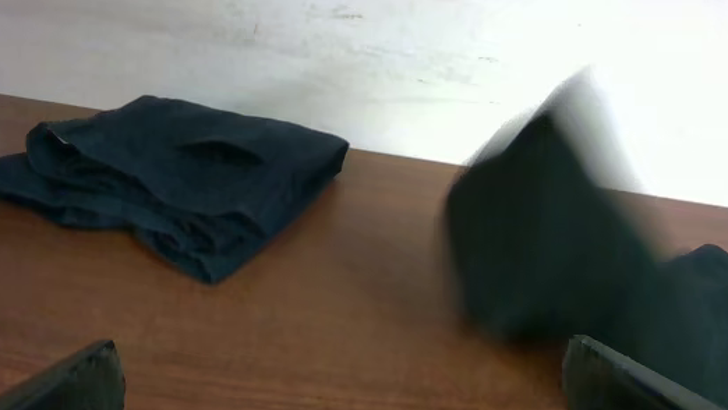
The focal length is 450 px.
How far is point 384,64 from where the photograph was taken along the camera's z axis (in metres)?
0.571

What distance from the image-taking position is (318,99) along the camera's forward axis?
59.6 cm

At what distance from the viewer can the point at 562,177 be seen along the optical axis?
28.6 centimetres

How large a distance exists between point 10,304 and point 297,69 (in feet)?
1.317

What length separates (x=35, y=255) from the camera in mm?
345

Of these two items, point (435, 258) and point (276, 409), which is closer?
point (276, 409)

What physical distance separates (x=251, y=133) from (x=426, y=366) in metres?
0.313

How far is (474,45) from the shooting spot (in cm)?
55.5

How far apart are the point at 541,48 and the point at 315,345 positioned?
450 millimetres

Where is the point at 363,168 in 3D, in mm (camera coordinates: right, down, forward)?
(-2, -47, 578)

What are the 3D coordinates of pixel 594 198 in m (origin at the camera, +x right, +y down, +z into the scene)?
(0.143, -0.004, 0.285)

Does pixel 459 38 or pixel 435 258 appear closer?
pixel 435 258

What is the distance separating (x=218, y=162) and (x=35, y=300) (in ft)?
0.655

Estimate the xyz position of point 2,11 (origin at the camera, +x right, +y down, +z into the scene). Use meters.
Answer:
(-0.464, -0.248, 0.555)

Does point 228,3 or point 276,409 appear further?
point 228,3

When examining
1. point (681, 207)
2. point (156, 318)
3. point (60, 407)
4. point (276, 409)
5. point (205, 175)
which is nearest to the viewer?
point (60, 407)

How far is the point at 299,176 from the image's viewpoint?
17.45 inches

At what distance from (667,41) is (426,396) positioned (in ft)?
1.698

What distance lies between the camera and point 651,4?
0.527 m

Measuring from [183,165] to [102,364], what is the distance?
1.237 ft

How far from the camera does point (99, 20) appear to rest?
21.89 inches

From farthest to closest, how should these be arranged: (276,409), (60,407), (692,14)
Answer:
(692,14)
(276,409)
(60,407)

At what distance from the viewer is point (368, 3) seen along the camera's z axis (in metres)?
0.536
